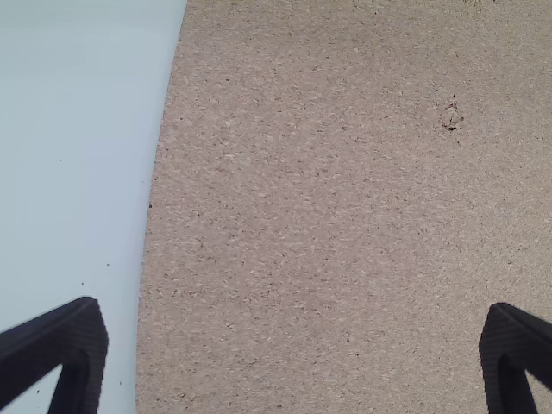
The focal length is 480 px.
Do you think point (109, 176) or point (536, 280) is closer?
point (109, 176)

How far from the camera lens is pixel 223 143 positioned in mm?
182

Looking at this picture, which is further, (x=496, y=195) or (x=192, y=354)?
(x=496, y=195)

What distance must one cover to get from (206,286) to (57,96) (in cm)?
10.5

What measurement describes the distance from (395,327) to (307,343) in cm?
3.7

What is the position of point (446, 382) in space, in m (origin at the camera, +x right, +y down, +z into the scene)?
(0.066, 0.074, 0.191)

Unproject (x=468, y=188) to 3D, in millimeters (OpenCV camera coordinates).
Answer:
(74, -12, 195)

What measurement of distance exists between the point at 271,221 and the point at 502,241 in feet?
0.340

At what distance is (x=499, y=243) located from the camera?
0.644ft

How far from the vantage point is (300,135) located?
185 mm

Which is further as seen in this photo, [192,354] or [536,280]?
[536,280]

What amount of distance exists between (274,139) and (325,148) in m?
0.020

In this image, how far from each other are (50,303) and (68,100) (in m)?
0.087

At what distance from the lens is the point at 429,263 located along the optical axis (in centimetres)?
19.1

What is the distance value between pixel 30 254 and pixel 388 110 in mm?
164

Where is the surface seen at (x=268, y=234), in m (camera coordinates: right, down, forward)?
(-0.011, 0.007, 0.183)

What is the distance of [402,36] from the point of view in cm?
19.3

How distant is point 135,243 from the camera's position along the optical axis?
179 mm

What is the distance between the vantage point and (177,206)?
7.03 inches

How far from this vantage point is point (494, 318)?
0.091 metres

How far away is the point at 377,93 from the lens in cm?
19.0
